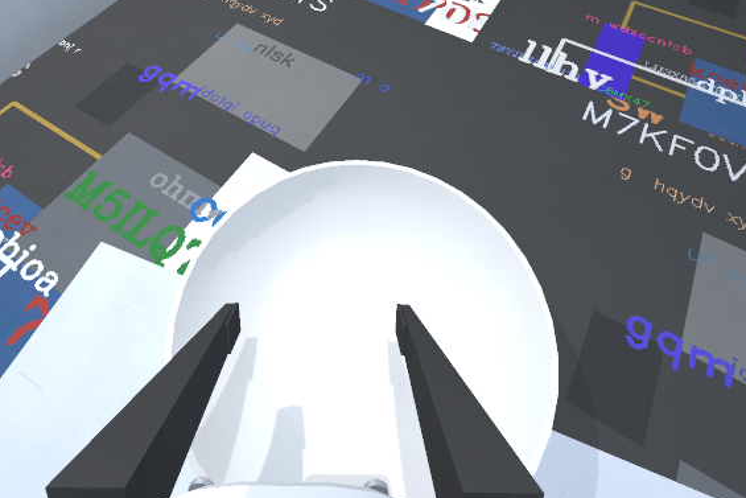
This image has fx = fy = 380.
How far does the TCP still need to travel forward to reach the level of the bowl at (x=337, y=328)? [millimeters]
39mm

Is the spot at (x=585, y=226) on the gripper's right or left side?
right

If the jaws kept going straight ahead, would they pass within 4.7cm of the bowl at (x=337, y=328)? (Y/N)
Y

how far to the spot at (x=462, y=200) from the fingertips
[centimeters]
10.4cm

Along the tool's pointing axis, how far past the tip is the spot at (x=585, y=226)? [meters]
0.088m

